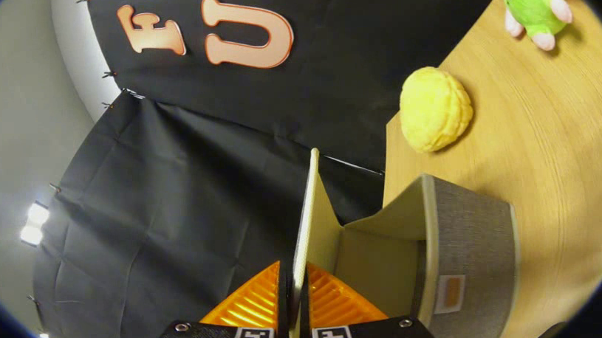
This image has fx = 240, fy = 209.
1. How far into the scene is the spot at (156, 74), counting from the camera?
91.2 cm
2. How far into the scene is the yellow round plush near (435, 108), counting from the camera?
34.1 cm
3. How far into the scene is the spot at (252, 19), counting from the camera?
56.4 cm
